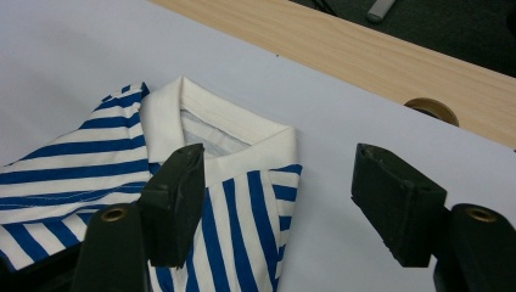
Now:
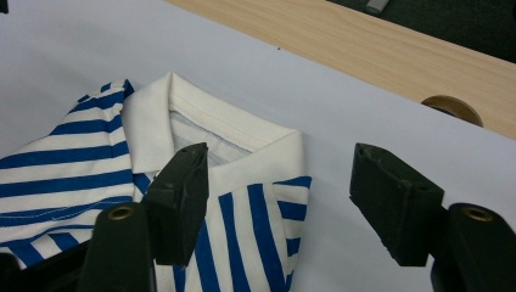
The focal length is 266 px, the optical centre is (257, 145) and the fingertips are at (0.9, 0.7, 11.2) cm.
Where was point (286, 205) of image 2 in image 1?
[279, 188]
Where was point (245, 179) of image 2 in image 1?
[245, 167]
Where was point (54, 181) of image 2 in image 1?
[82, 168]
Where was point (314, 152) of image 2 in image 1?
[306, 146]
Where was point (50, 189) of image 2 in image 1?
[79, 175]
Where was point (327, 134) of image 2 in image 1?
[319, 130]
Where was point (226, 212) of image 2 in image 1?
[229, 194]
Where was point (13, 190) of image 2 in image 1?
[49, 175]
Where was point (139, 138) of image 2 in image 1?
[154, 132]
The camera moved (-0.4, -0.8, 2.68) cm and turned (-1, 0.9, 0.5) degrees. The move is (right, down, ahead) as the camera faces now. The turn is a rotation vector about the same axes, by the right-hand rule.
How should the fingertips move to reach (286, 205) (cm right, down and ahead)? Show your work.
Match in image 1: (279, 188)
Lens distortion: small
With the camera's turn undone = (279, 188) rotated by (1, -0.9, -0.5) degrees = (275, 183)
Shift in y = 183 - 205 = -22 px
Pixels from centre = 183 - 145 = 38 px
Depth = (focal length × move down - pixels from centre × move ahead) / shift = (266 × (-0.8) - 38 × 2.68) / (-22) = (-212.8 - 101.84) / (-22) = -314.64 / (-22) = 14.3 cm
Right of the camera = (x - centre x) × depth / focal length = (286 - 257) × 14.3 / 266 = 1.6 cm
Down from the camera = (y - centre y) × depth / focal length = (205 - 145) × 14.3 / 266 = 3.2 cm
Offset = (right, down, depth) - fingertips = (1.6, 3.2, 14.3) - (0.9, 0.7, 11.2) = (0.7, 2.5, 3.1) cm
Would the fingertips close on that exact spot? no
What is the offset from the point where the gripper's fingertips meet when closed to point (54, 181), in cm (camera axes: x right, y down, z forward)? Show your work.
Match in image 1: (82, 168)
Lens distortion: small
With the camera's turn undone = (82, 168) rotated by (1, -0.9, -0.5) degrees = (76, 165)
Shift in x = 76 - 54 = 22 px
Pixels from centre = 76 - 257 = -181 px
Depth = (focal length × move right - pixels from centre × move ahead) / shift = (266 × (-0.4) - (-181) × 2.68) / 22 = (-106.4 - (-485.08)) / 22 = 378.68 / 22 = 17.2 cm
Right of the camera ≈ -13.3 cm
Down from the camera ≈ 2.4 cm
Offset = (right, down, depth) - fingertips = (-13.3, 2.4, 17.2) - (0.9, 0.7, 11.2) = (-14.2, 1.7, 6.0) cm
Would the fingertips close on that exact spot? no
